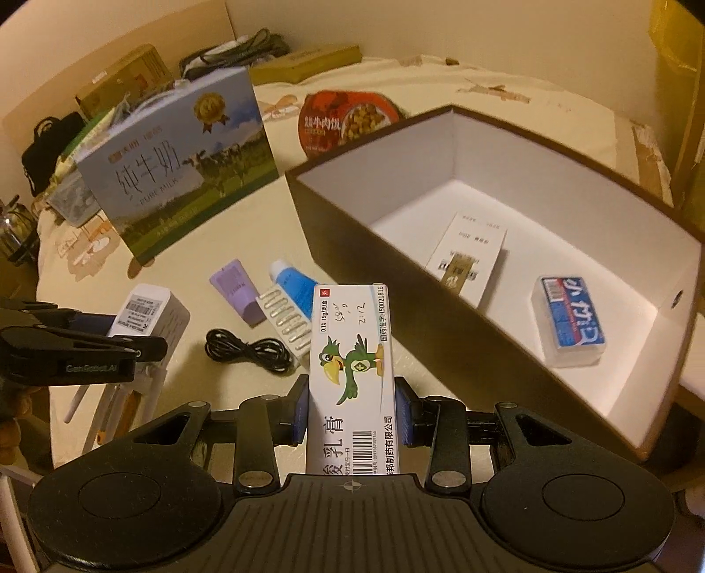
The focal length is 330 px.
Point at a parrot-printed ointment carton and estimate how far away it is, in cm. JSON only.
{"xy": [351, 378], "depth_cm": 12.8}
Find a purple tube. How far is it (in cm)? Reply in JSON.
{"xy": [231, 281], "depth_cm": 34.9}
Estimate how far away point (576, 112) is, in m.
0.572
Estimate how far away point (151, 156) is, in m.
0.355
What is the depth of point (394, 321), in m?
0.274
